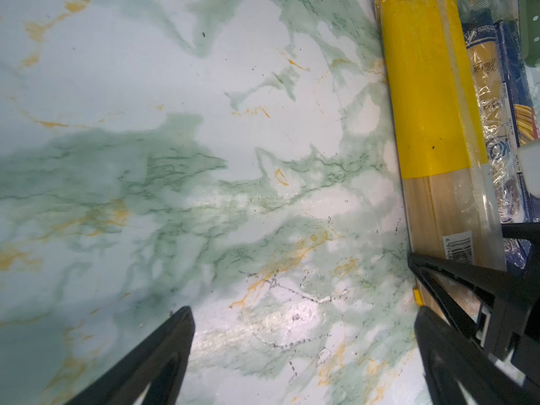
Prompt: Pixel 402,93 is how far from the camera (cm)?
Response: About 16.5 cm.

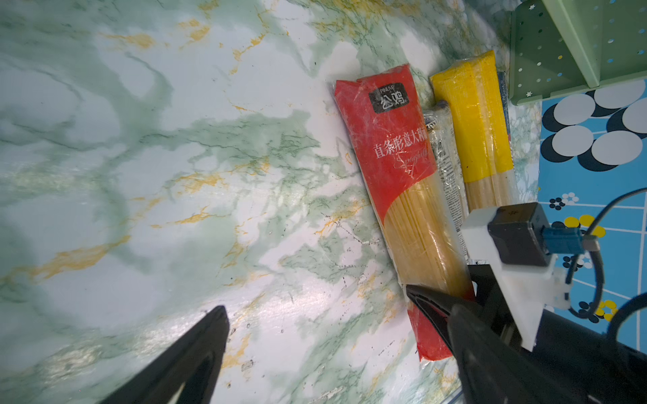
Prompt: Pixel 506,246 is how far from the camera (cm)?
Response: About 15.4 cm.

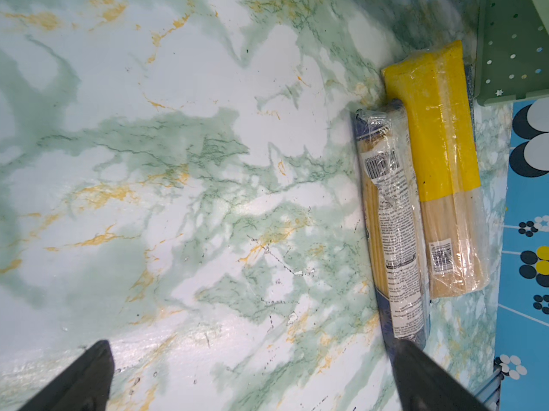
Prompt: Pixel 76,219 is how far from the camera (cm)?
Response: About 14.0 cm.

